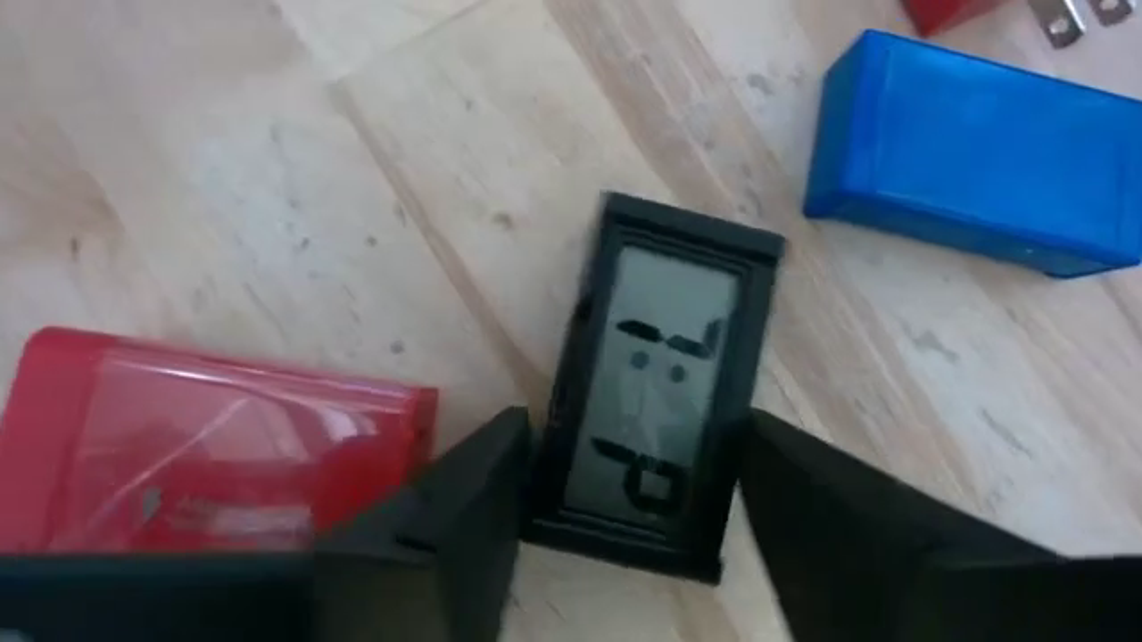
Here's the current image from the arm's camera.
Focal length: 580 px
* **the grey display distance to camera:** 3.9 inches
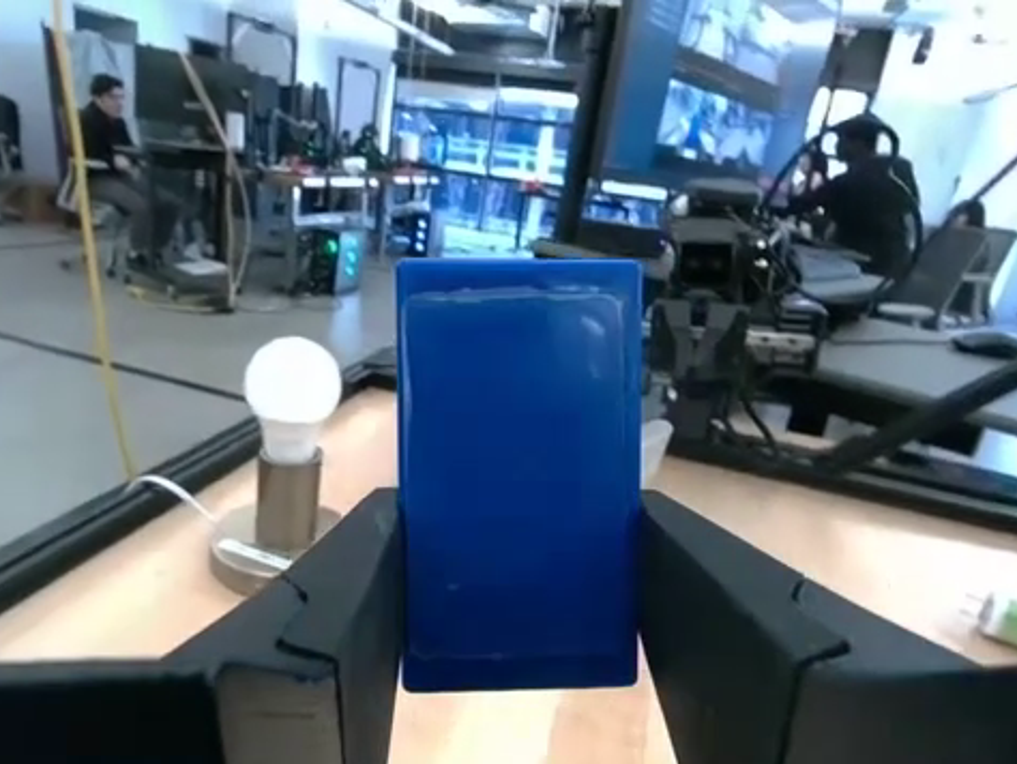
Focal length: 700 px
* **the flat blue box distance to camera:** 3.8 inches
